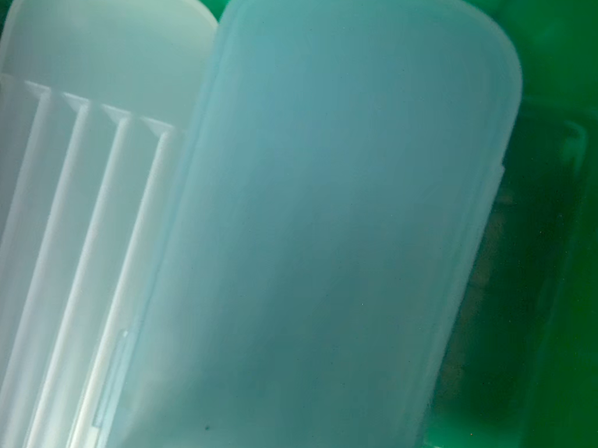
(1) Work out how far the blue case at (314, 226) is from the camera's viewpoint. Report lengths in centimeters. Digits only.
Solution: 10.2
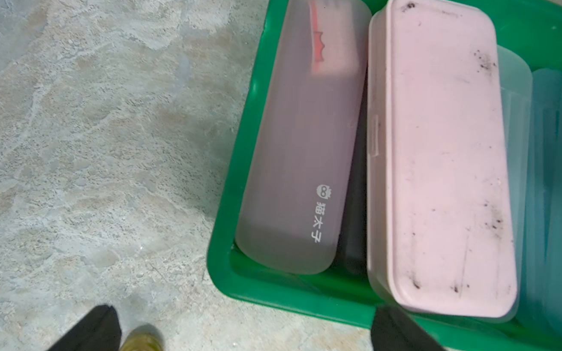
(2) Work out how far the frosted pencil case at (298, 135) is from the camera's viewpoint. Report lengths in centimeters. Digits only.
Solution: 21.2
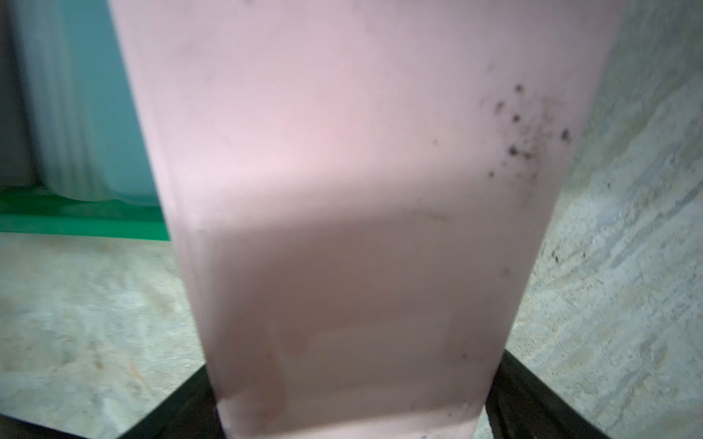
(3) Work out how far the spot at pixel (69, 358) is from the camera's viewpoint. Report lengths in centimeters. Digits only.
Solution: 24.9
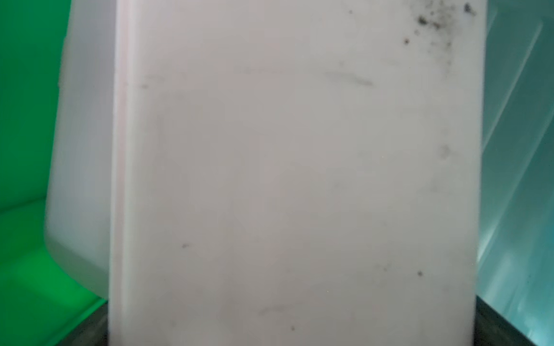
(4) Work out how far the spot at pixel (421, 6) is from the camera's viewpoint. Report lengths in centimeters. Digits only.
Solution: 6.4
